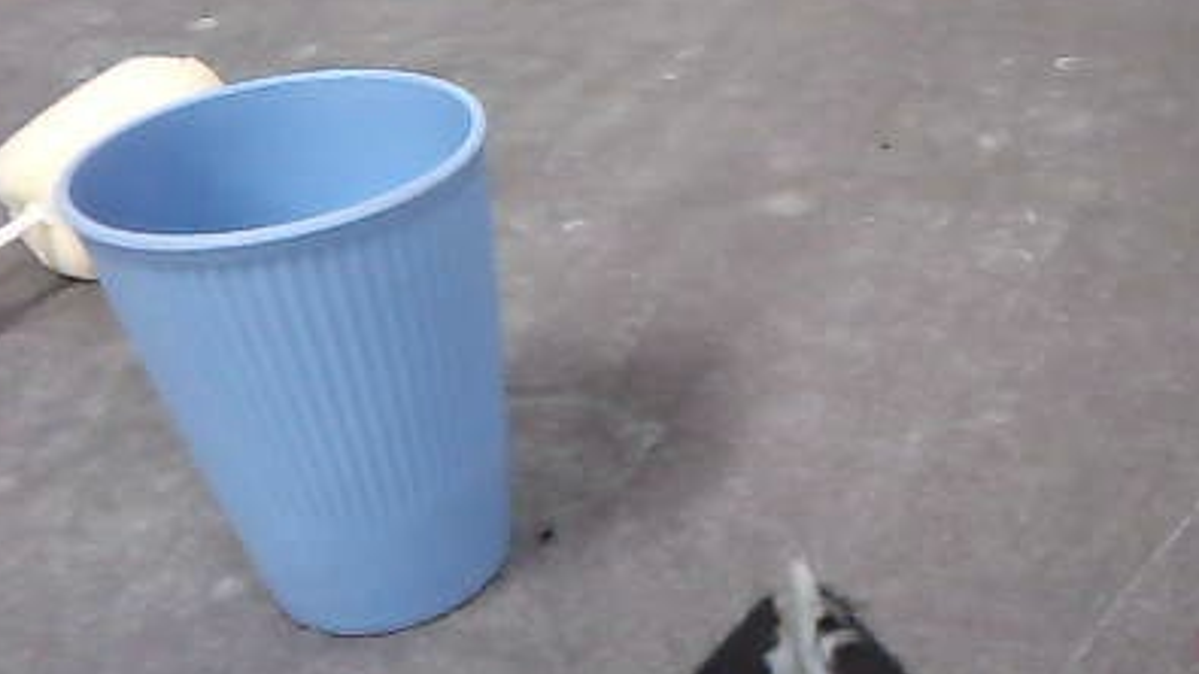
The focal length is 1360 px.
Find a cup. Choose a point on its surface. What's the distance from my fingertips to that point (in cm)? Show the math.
Where the fingertips would meet: pixel (800, 630), depth ≈ 13.4 cm
Cup: pixel (323, 356), depth ≈ 26.3 cm
Forward = object depth - fingertip depth = 26.3 - 13.4 = 12.9 cm
Right of the fingertips ≈ -9.1 cm
Down from the fingertips ≈ -2.8 cm
Straight-line distance = √(forward² + right² + down²) = √(12.9² + (-9.1)² + (-2.8)²) = 16.0 cm
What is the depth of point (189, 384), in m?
0.271
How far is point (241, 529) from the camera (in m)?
0.306
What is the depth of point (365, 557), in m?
0.298
